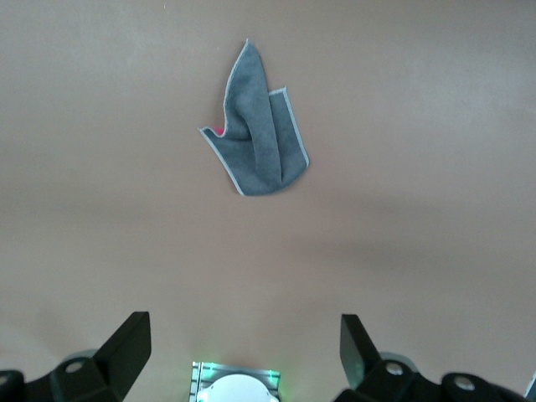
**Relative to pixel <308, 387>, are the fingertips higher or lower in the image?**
higher

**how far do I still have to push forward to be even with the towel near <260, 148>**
40.5 centimeters

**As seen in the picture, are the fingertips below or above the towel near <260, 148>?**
below

